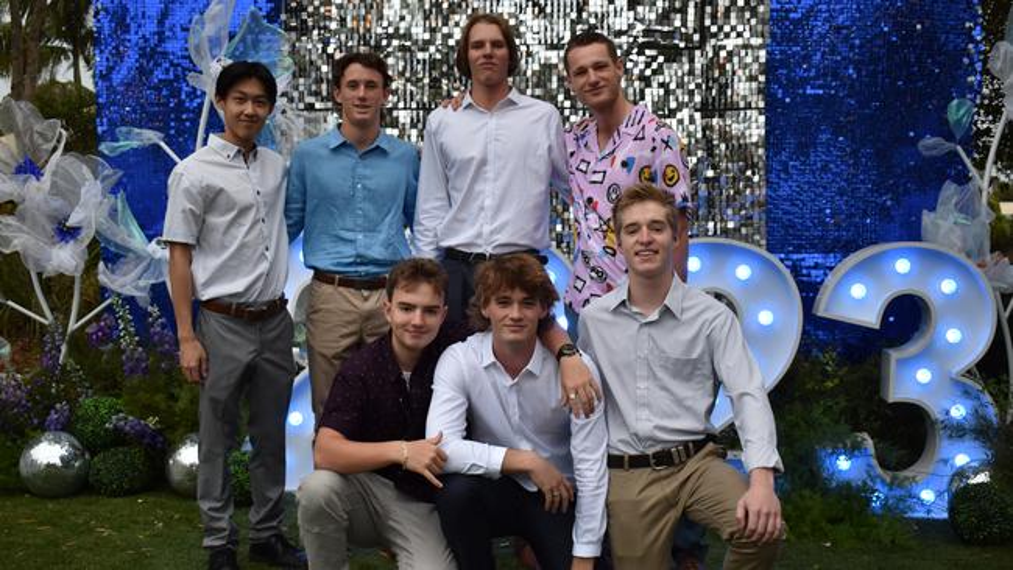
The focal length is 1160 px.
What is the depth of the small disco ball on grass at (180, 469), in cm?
505.5
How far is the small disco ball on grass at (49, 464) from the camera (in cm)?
514.8
